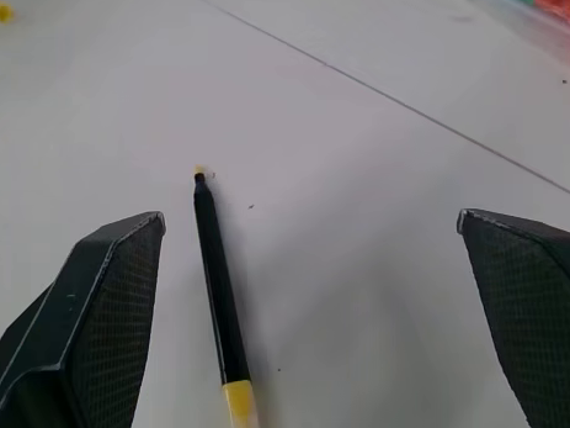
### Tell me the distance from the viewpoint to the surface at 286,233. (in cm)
I'd say 21.7 cm.

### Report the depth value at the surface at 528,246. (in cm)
Roughly 8.2 cm.

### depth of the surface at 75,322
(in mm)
The camera is 61 mm from the surface at 75,322.

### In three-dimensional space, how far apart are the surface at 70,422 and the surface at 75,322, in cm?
Just about 1.3 cm.

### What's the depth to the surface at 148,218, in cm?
Looks like 9.5 cm.

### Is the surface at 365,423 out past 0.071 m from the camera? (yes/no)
Yes

